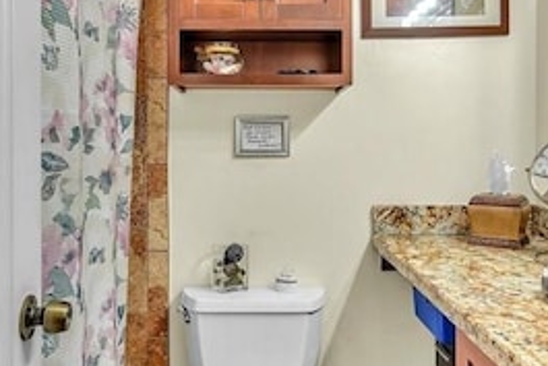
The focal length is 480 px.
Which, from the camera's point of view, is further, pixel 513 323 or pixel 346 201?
pixel 346 201

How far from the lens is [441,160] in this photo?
68.0 inches

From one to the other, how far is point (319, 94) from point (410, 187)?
47 cm

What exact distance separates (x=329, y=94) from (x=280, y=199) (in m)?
0.42

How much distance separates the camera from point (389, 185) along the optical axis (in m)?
1.73

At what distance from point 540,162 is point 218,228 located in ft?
3.39

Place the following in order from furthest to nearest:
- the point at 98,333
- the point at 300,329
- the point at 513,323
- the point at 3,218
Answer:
the point at 300,329 > the point at 98,333 > the point at 513,323 > the point at 3,218

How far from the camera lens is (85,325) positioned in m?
1.06

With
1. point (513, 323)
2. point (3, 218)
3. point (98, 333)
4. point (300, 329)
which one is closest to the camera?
point (3, 218)

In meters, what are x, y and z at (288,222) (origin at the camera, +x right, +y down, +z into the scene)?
(0.05, 0.13, 1.73)

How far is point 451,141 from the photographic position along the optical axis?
1.72 m

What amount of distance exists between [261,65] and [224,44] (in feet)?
0.56

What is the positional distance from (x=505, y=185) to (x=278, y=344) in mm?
885

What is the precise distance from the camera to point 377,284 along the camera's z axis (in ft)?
5.73

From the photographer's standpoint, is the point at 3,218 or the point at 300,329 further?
the point at 300,329

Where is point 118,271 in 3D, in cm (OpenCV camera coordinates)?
(-41, 23, 129)

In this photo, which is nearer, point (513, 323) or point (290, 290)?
point (513, 323)

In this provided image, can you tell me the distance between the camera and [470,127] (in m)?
1.72

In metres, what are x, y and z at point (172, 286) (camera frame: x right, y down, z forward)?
(-0.36, 0.36, 1.72)

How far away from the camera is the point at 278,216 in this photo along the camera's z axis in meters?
1.73

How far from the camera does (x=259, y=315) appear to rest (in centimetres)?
155

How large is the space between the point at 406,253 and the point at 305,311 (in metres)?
0.37

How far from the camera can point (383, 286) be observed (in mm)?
1750
